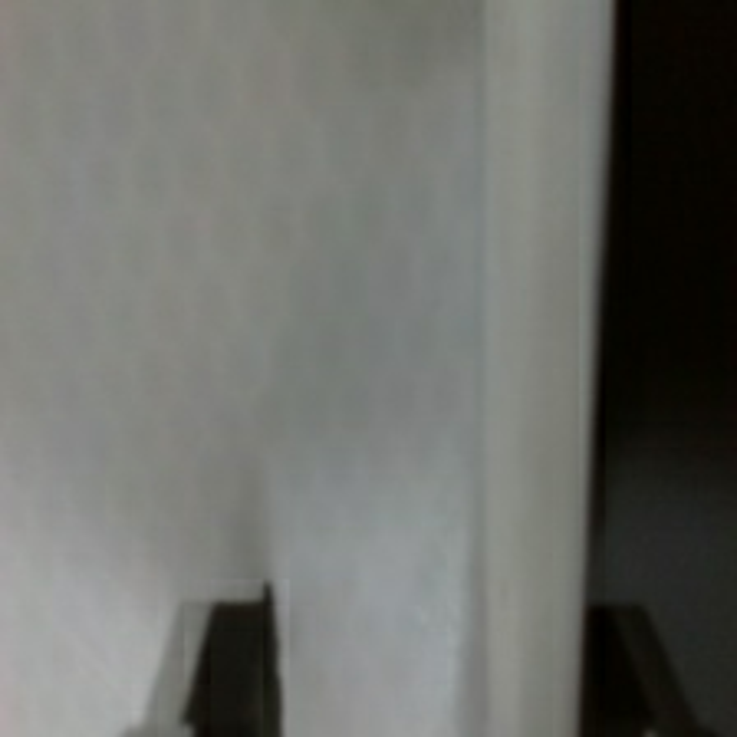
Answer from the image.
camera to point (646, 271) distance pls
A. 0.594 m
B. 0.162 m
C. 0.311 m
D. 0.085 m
D.
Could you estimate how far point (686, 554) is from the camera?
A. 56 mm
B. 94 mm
B.
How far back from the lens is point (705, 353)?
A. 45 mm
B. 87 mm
B.
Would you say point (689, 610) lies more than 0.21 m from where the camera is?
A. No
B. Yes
A.
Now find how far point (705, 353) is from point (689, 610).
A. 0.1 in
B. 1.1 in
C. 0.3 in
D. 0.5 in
B.
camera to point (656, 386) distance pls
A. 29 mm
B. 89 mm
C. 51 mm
B.
